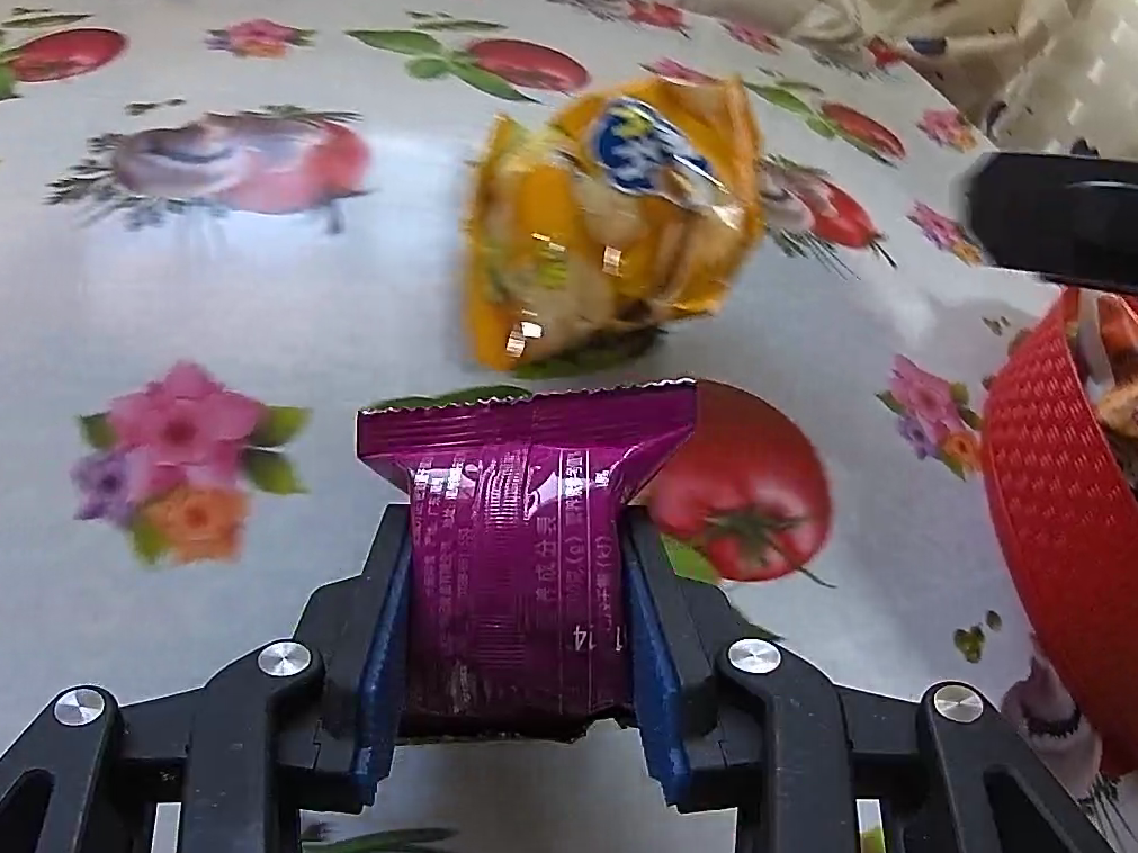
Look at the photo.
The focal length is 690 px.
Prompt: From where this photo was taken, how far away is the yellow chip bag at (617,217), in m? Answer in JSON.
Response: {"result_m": 0.179}

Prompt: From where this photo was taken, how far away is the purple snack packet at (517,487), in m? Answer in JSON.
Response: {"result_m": 0.109}

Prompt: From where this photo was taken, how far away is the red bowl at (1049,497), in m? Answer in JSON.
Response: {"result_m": 0.164}

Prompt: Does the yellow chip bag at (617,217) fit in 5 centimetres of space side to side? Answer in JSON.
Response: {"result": false}

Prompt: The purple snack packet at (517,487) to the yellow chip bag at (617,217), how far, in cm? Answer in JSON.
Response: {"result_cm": 9.5}

